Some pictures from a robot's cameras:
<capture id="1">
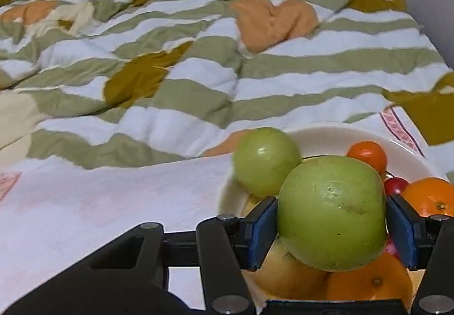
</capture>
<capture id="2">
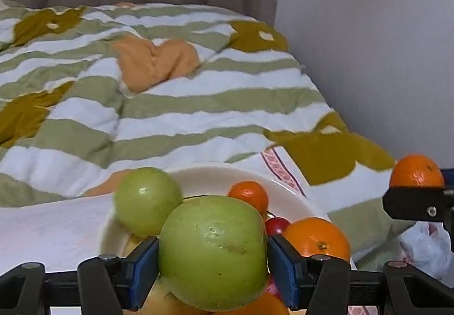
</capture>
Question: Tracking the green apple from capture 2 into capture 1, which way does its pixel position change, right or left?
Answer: right

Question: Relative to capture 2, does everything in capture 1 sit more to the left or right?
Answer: right

